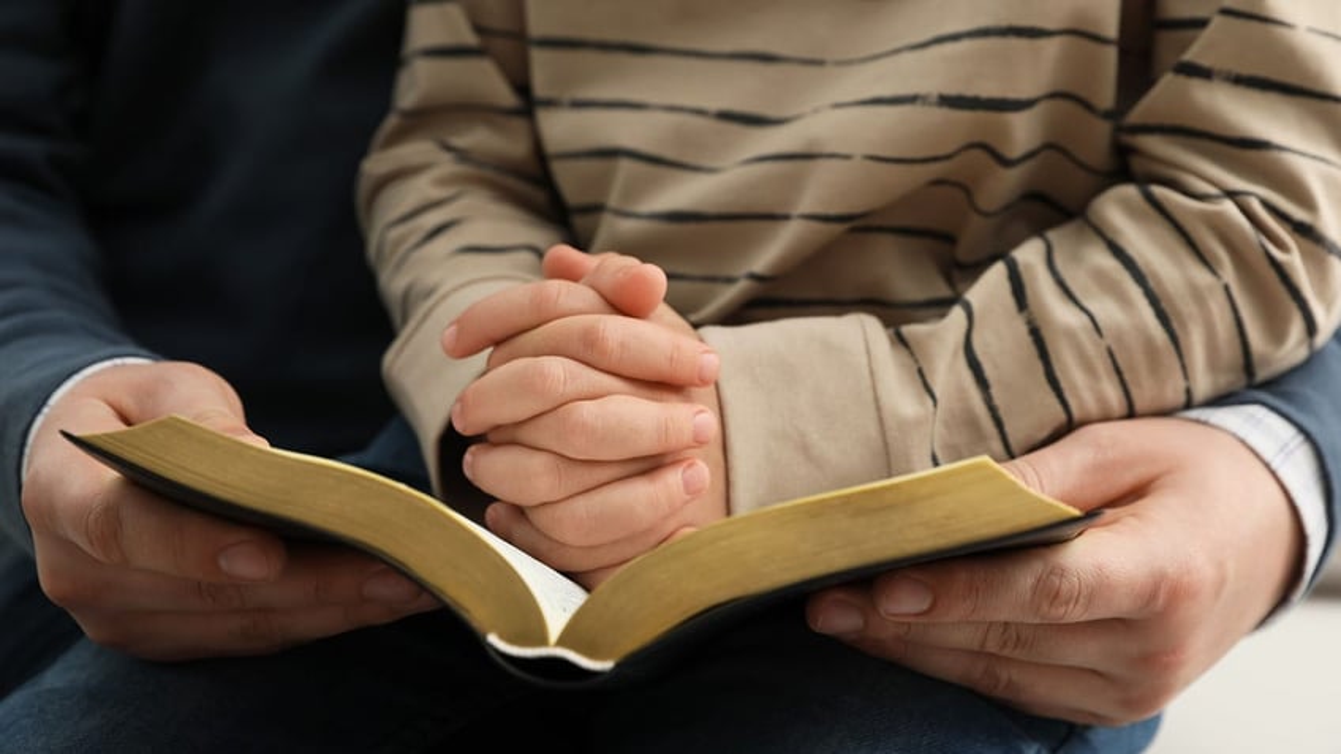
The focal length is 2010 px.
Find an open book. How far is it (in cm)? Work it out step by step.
Position in the image: (636, 590)
Edges: (75, 440), (1071, 535)
Apparent size = sqrt((1071 - 75)^2 + (535 - 440)^2) = 1001 px
True size: about 27.0 cm
Distance = focal length * true size / apparent size = 2010 * 27.0 / 1001 = 54.2 cm
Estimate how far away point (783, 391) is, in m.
0.674
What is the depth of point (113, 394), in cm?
69.2
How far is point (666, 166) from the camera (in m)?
0.773
